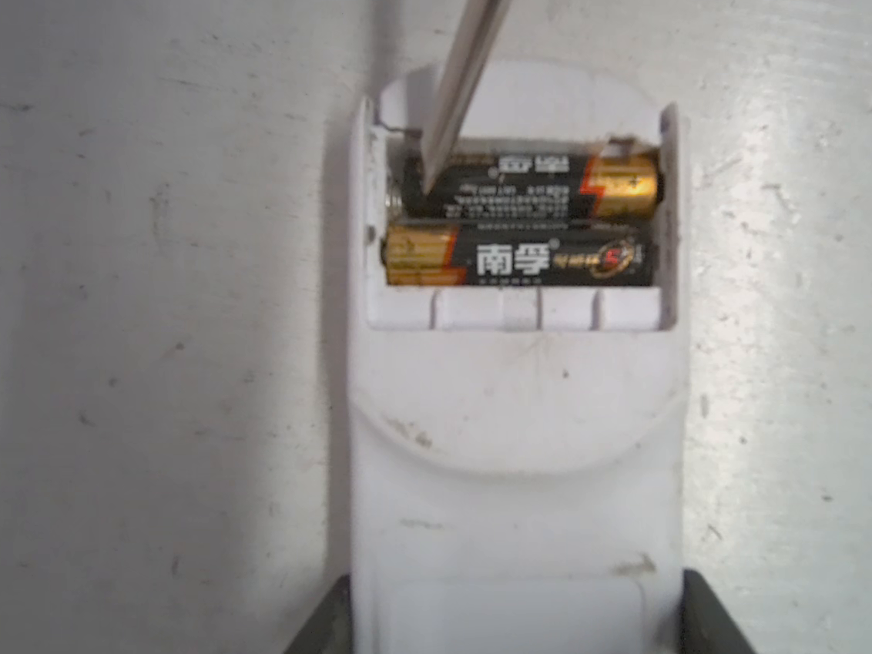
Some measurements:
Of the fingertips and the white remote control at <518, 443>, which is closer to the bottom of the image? the fingertips
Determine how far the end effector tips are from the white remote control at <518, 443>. 3 cm
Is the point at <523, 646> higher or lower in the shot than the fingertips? lower
